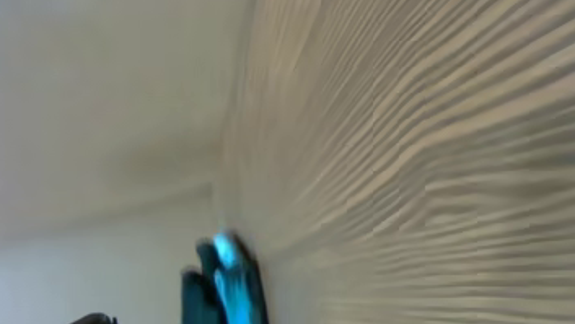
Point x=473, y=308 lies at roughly 14.0 centimetres from the camera.
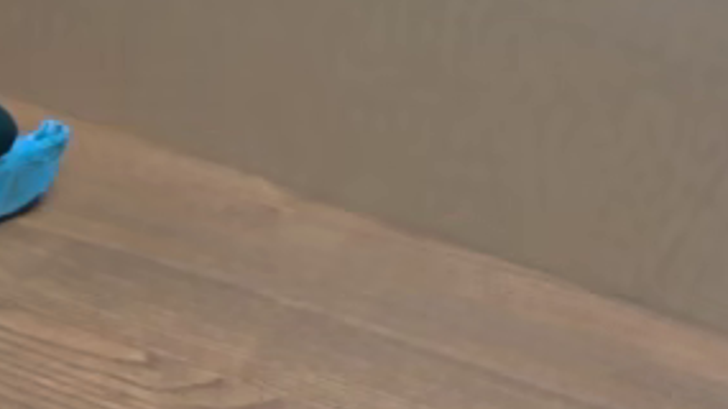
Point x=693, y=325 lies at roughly 64.1 centimetres from the camera.
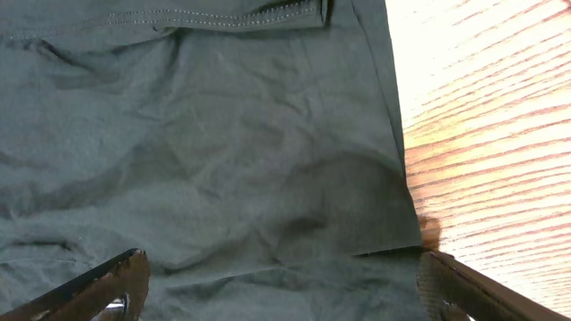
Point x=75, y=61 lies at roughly 26.6 centimetres from the camera.
